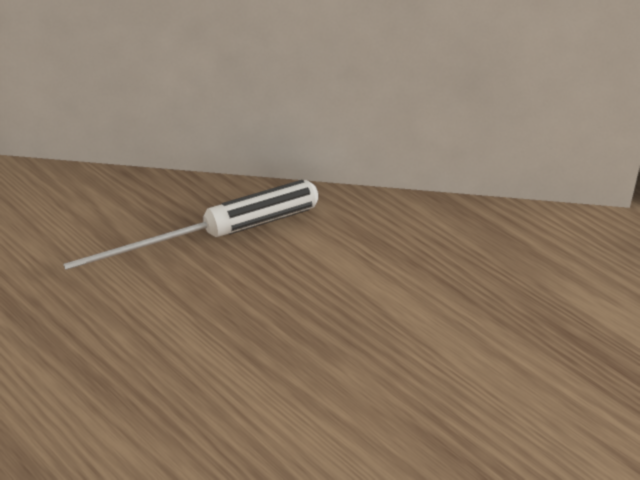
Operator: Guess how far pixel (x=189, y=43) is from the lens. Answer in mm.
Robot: The depth is 515 mm.
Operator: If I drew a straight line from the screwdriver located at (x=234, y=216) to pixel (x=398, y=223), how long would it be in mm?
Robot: 83 mm or so.
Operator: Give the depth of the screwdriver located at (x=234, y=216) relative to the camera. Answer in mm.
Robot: I'd estimate 514 mm.
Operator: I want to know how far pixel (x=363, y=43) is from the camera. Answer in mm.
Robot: About 502 mm.
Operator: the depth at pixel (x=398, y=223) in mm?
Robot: Close to 530 mm.
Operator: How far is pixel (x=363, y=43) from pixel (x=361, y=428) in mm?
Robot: Looks like 185 mm.
